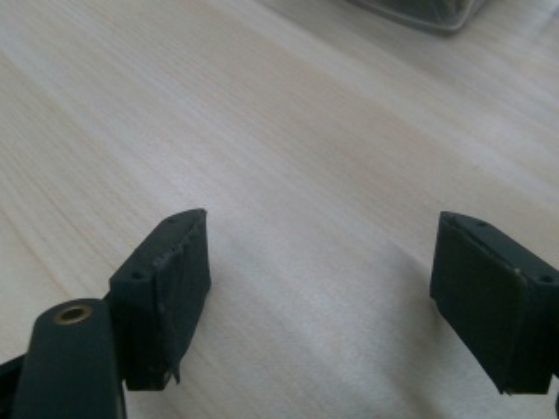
[INFO] 3D distance between pixel (320,402) and pixel (271,89): 10.7 cm
[INFO] range pixel (491,248) to pixel (381,271): 4.4 cm
[INFO] straight-line distance pixel (322,364) to pixel (554,210): 9.2 cm
[INFO] farther one between pixel (322,364) and pixel (491,248): pixel (322,364)
[INFO] depth reading for pixel (430,42): 16.1 cm
